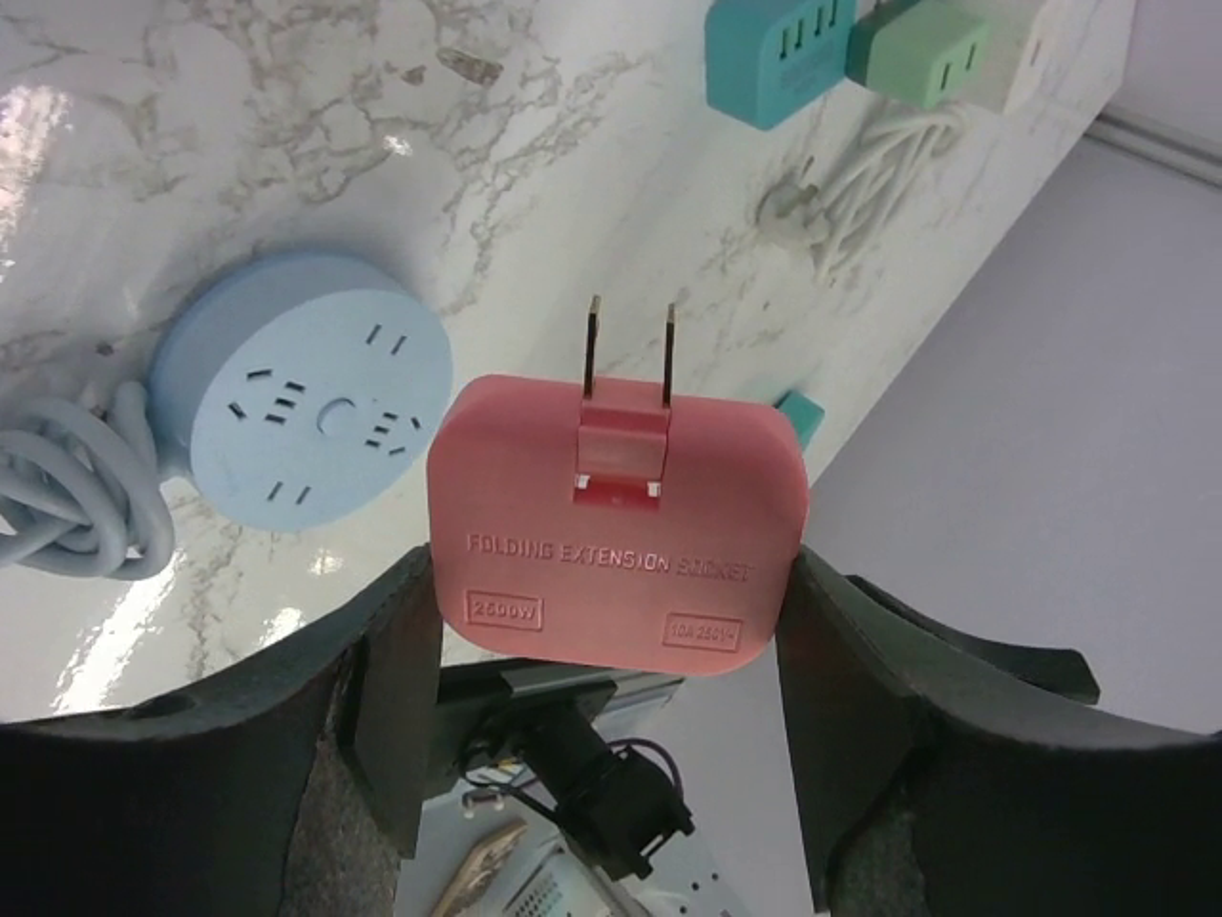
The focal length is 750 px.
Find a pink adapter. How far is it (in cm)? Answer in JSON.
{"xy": [617, 520], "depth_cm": 12.3}
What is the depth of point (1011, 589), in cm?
76.7
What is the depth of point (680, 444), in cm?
11.9
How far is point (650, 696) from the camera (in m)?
0.87
